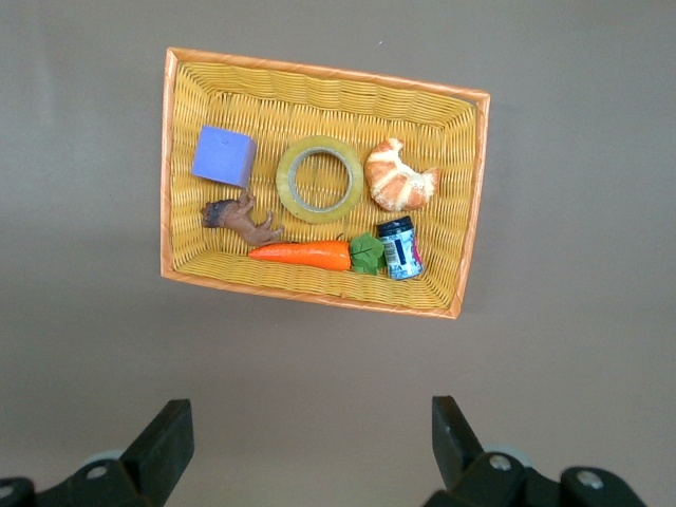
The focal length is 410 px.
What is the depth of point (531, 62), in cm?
54.0
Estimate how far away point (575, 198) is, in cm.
56.6
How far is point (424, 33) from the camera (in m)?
0.536
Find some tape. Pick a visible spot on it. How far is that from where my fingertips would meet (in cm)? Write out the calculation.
Where the fingertips would meet: pixel (313, 403), depth ≈ 16.4 cm
Tape: pixel (313, 145), depth ≈ 52.8 cm
Forward = object depth - fingertip depth = 52.8 - 16.4 = 36.4 cm
Right of the fingertips ≈ -2.5 cm
Down from the fingertips ≈ -20.2 cm
Distance = √(forward² + right² + down²) = √(36.4² + (-2.5)² + (-20.2)²) = 41.7 cm
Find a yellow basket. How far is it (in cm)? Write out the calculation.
Position in the image: (280, 102)
Opposite edges: (162, 164), (479, 206)
Apparent span = √((479 - 162)² + (206 - 164)²) = 320 px
Actual span ≈ 39.3 cm
Distance = focal length × actual span / apparent span = 410 × 39.3 / 320 = 50.4 cm
